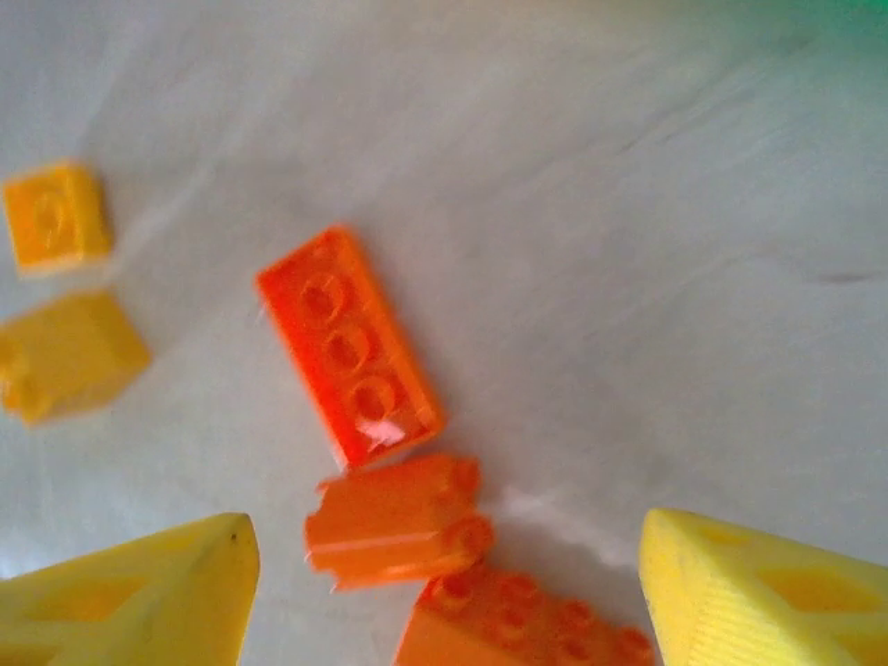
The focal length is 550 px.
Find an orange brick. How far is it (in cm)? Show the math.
Pixel: (403, 521)
Edges: (307, 542), (473, 507)
Apparent size = √((473 − 307)² + (542 − 507)²) = 170 px
Physical size ≈ 4.5 cm
Distance = focal length × physical size ÷ apparent size = 550 × 4.5 ÷ 170 = 14.6 cm
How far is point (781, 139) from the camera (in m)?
0.126
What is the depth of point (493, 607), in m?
0.140
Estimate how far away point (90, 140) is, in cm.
18.7
